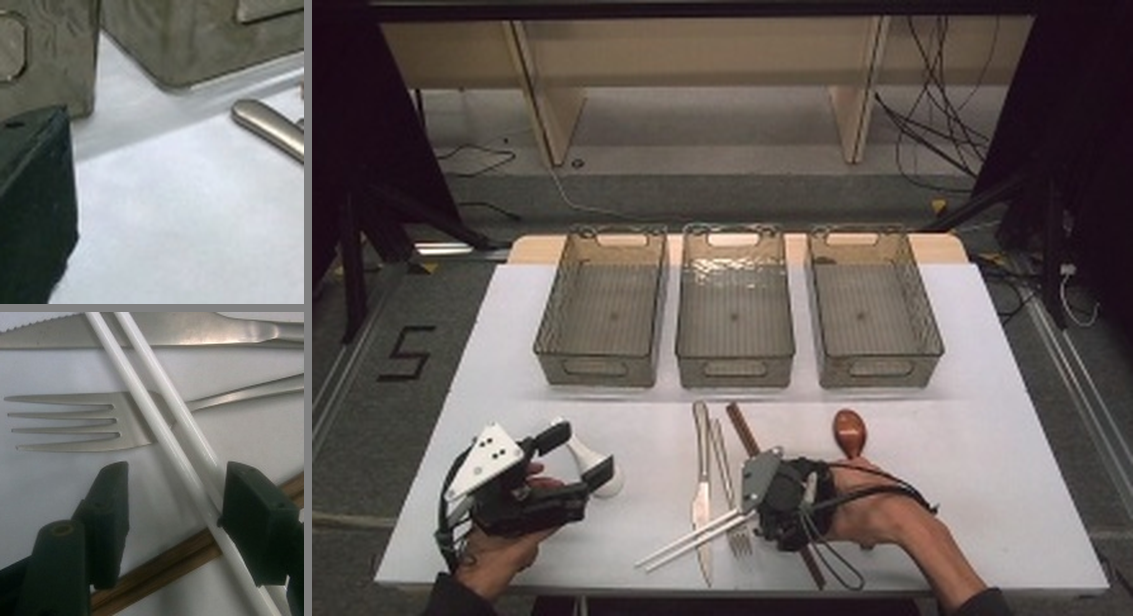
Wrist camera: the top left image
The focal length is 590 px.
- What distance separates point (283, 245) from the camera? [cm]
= 22.5
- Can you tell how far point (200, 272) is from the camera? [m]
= 0.214
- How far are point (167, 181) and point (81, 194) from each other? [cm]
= 3.5
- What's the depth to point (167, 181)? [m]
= 0.247
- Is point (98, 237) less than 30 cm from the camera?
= Yes.
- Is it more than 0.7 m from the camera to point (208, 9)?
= No.
